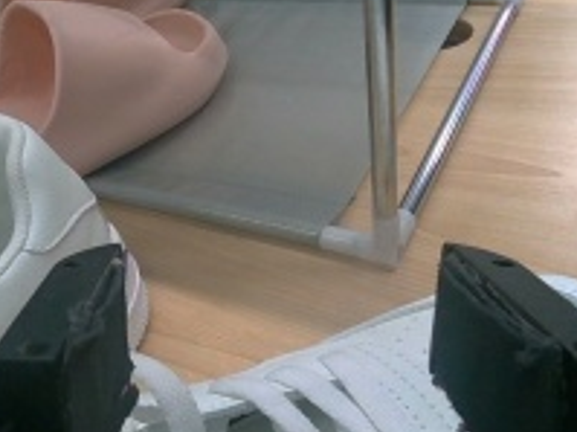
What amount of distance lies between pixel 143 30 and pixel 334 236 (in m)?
0.188

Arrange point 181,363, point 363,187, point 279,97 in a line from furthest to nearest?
point 279,97 > point 363,187 > point 181,363

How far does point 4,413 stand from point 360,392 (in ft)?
0.307

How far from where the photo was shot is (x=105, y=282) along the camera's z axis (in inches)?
3.53

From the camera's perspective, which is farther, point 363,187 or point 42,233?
point 363,187

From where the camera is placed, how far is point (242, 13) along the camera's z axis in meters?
0.498

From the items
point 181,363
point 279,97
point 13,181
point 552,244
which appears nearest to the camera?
point 13,181

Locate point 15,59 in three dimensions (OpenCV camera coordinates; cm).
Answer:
(-16.7, -9.6, 37.8)

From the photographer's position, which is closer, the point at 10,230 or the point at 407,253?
the point at 10,230

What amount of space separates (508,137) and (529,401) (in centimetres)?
27.8

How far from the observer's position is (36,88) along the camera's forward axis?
379mm

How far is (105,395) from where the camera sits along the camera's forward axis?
8.3cm

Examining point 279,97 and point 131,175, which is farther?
point 279,97

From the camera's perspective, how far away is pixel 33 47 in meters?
0.369

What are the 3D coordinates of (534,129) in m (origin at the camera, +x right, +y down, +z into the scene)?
(0.125, -0.044, 0.338)

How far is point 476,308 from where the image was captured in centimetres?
8.8

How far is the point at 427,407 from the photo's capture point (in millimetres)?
146

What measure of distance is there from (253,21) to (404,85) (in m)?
0.153

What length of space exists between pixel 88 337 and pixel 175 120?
324 millimetres

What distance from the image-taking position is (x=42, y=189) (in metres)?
0.212

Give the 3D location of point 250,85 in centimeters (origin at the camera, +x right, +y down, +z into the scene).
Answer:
(-2.5, -8.4, 41.2)

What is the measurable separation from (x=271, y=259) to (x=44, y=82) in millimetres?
192

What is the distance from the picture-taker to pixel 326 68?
1.357ft
